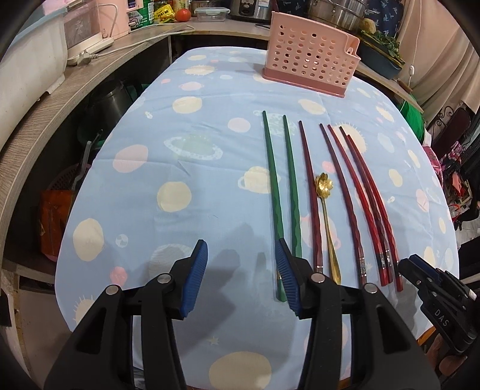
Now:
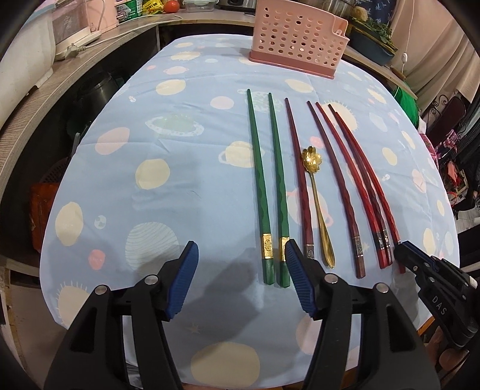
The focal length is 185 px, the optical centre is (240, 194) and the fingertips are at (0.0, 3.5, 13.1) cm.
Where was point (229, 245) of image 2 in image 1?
[246, 266]
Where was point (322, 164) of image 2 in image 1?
[332, 189]
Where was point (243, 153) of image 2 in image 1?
[260, 179]
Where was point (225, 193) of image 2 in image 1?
[244, 218]
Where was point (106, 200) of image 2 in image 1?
[127, 220]
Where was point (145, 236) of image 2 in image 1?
[169, 257]
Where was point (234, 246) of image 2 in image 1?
[251, 267]
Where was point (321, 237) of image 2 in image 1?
[329, 259]
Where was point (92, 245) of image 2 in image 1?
[113, 262]
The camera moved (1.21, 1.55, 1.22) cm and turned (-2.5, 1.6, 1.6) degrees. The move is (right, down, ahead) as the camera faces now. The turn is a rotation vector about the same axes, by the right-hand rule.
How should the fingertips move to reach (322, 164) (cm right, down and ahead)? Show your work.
Match in image 1: (332, 189)
Lens distortion: too large to triangulate
Depth ≈ 18.4 cm
Right of the camera ≈ 8.8 cm
Down from the camera ≈ -3.3 cm
Offset = (right, down, depth) − fingertips = (8.8, -3.3, 18.4) − (0.0, 3.5, 13.1) = (8.8, -6.8, 5.3) cm
Would closing now pinch that exact spot? no
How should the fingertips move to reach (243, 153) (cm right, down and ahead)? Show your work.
Match in image 1: (260, 179)
Lens distortion: small
With the camera's turn undone = (260, 179) rotated by (2.5, -1.6, -1.6) degrees = (254, 170)
Shift in y = 170 − 153 = 17 px
Pixels from centre = 170 − 194 = -24 px
Depth = (focal length × move down − pixels from centre × move ahead) ÷ shift = (185 × 1.55 − (-24) × 1.22) ÷ 17 = (286.75 − (-29.28)) ÷ 17 = 316.03 ÷ 17 = 18.6 cm
Right of the camera = (x − centre x) × depth ÷ focal length = (243 − 240) × 18.6 ÷ 185 = 0.3 cm
Down from the camera = (y − centre y) × depth ÷ focal length = (153 − 194) × 18.6 ÷ 185 = -4.1 cm
Offset = (right, down, depth) − fingertips = (0.3, -4.1, 18.6) − (0.0, 3.5, 13.1) = (0.3, -7.6, 5.5) cm
Would closing now pinch that exact spot? no
